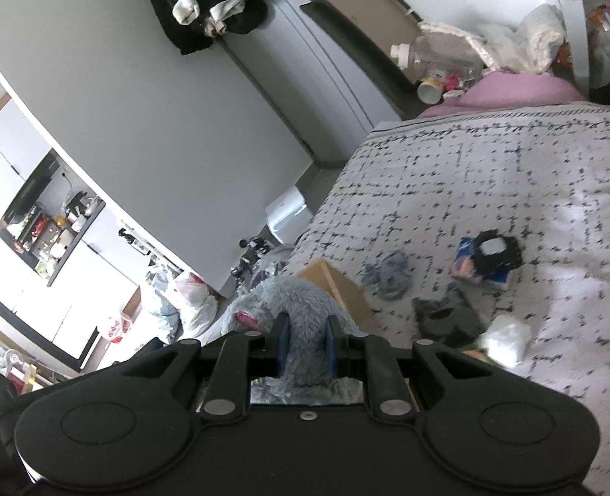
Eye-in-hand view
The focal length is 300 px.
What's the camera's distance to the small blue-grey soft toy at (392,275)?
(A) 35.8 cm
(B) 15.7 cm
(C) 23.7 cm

A

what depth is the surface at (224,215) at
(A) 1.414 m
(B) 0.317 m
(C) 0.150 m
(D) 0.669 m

A

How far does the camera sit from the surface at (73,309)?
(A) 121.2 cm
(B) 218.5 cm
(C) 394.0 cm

B

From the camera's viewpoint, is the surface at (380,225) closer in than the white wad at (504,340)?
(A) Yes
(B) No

B

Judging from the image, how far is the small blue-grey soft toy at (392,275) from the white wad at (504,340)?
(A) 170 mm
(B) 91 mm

A

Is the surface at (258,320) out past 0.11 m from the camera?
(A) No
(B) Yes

B

